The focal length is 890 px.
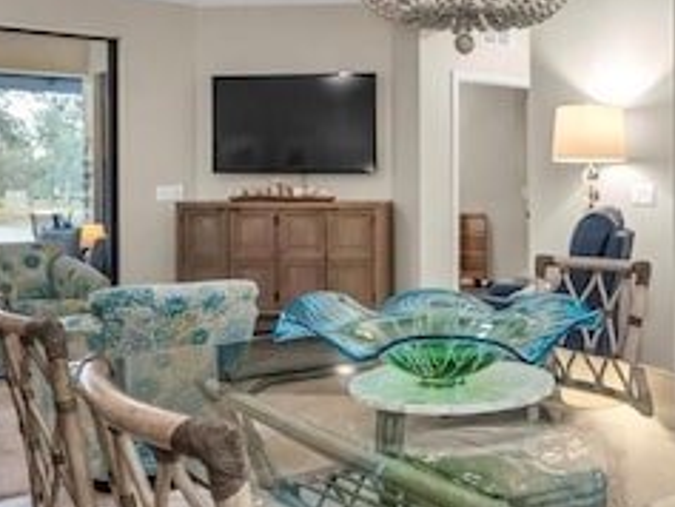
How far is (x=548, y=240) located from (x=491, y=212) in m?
3.75

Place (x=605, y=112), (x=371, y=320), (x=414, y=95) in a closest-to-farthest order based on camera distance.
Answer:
(x=371, y=320) < (x=605, y=112) < (x=414, y=95)

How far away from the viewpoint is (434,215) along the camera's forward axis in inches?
266

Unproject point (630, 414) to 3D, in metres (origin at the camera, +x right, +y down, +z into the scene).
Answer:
(0.70, 0.38, 2.03)

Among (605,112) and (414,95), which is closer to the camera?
(605,112)

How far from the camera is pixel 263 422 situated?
2156 mm

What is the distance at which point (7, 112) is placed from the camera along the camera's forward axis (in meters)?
6.80

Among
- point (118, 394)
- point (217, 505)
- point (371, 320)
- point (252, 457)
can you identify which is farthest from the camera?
point (371, 320)

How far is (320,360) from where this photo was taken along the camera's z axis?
2759 mm

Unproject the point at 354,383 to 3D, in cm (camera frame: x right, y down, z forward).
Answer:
(6, 33, 229)

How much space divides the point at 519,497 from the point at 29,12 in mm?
5985

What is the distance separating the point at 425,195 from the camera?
22.0 ft

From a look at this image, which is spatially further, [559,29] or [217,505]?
[559,29]

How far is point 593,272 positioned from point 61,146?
511 cm

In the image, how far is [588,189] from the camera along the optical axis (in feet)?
16.1

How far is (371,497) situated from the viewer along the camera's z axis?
166 centimetres

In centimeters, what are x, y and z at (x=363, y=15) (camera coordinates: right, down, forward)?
(22, -186, 687)

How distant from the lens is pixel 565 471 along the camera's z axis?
1.66 metres

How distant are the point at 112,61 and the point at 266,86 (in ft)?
3.71

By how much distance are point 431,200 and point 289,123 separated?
1.25 metres

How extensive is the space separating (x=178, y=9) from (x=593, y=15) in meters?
3.47

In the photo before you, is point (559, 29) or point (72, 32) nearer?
point (559, 29)

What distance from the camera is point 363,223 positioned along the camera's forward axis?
6.66 meters
